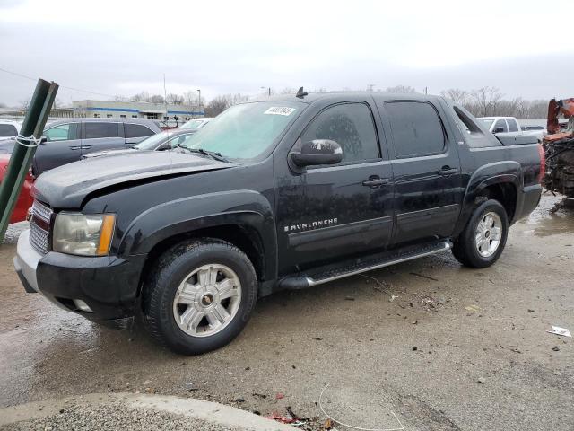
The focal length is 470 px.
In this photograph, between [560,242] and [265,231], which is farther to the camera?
[560,242]

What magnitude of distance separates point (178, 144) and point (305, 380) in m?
2.56

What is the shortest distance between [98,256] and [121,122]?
9.85 meters

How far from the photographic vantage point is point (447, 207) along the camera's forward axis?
4652 millimetres

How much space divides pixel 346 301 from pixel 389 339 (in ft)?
2.71

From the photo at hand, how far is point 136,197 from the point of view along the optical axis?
2.98 m

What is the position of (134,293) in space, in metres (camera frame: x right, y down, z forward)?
(-0.97, 0.50, 3.02)

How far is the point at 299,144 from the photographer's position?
147 inches

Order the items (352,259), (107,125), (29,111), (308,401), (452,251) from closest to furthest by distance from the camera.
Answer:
(308,401) < (29,111) < (352,259) < (452,251) < (107,125)

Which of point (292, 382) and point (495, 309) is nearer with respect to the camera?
point (292, 382)

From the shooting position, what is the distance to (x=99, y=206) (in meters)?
2.92

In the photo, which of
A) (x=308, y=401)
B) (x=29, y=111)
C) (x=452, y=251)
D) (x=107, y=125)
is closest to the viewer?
(x=308, y=401)

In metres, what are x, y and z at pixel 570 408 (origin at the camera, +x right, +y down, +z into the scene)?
(1.67, 1.13, 2.77)

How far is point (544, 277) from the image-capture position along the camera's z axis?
5105mm

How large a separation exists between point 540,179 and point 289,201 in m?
3.70

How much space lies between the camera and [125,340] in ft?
11.8

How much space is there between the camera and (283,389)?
9.64 feet

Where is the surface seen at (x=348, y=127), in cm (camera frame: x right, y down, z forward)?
(53, -77, 409)

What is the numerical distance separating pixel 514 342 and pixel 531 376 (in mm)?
508

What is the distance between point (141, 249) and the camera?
2953 millimetres

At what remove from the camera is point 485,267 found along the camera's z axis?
17.6 ft

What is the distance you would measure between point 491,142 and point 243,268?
10.9 ft

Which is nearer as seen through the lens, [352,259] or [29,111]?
[29,111]
